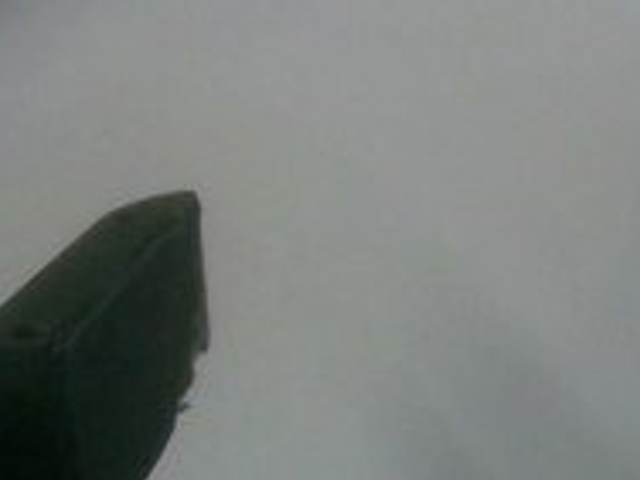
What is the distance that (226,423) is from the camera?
20.0 centimetres

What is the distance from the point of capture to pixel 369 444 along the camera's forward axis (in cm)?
18.9

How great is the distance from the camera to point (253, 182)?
0.808ft

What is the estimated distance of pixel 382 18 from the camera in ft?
0.928

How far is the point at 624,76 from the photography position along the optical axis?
0.795 feet

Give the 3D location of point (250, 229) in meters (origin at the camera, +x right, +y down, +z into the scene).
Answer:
(-0.021, -0.004, 0.235)

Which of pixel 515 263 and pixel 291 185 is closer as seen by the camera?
pixel 515 263

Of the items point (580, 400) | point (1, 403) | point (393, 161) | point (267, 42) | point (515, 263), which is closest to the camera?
point (1, 403)

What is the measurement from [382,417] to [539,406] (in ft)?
0.130

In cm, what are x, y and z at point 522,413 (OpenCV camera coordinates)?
(5.1, 4.3, 18.4)

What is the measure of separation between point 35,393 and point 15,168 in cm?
21.9

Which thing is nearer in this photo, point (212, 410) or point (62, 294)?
point (62, 294)

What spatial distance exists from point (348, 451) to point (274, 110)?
12.6 centimetres

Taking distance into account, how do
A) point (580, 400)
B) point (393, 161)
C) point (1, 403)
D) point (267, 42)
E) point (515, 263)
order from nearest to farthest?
point (1, 403) → point (580, 400) → point (515, 263) → point (393, 161) → point (267, 42)

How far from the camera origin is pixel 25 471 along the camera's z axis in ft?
0.234

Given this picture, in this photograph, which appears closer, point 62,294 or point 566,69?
point 62,294

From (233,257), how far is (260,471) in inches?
2.61

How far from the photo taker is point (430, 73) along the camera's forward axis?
26.1 cm

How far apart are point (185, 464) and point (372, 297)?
6.5 centimetres

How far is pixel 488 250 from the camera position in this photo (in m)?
0.214

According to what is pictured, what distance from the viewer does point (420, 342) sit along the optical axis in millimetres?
201

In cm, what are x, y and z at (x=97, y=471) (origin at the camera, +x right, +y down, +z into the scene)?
(-2.0, 2.1, 7.4)

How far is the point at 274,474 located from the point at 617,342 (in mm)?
94
